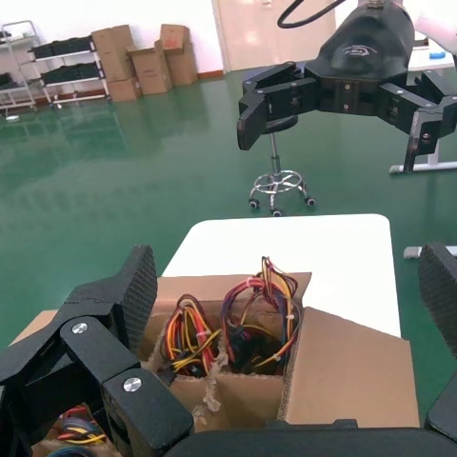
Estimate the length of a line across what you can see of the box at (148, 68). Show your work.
Physical size ≈ 43.2 cm
Opposite edges: (136, 73), (166, 63)
Size in the image = √((166 − 136)² + (73 − 63)²) = 32 px
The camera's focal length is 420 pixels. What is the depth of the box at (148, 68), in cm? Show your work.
Depth = focal length × physical size / size in the image = 420 × 43.2 / 32 = 567.0 cm
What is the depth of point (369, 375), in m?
0.417
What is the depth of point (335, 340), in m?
0.447
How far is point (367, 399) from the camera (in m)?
0.393
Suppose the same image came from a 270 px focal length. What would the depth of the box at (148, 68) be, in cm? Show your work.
Depth = focal length × physical size / size in the image = 270 × 43.2 / 32 = 364.5 cm
